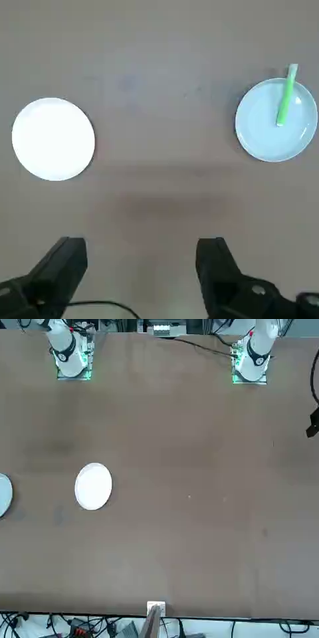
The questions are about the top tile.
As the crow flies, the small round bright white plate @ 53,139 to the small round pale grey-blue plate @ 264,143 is 480 mm.
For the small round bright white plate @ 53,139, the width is 190 mm.
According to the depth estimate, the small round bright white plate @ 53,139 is 584 mm from the camera.
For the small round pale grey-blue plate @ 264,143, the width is 187 mm.
